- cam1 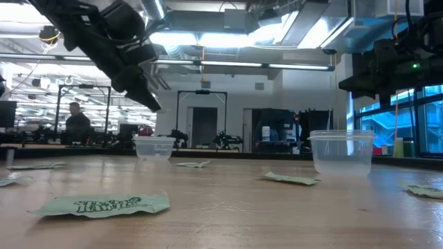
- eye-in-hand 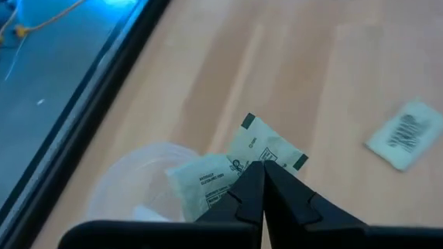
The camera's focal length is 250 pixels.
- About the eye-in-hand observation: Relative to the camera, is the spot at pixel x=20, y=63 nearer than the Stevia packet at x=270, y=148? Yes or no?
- no
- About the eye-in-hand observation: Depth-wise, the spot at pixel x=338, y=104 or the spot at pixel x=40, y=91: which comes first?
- Looks like the spot at pixel x=338, y=104.
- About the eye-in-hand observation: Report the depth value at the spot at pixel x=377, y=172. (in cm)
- It's about 19.7 centimeters away.
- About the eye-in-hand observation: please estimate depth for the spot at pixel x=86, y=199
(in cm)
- 26.4 centimeters from the camera.
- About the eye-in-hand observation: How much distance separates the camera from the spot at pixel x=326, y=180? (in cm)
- It's about 20.6 centimeters away.
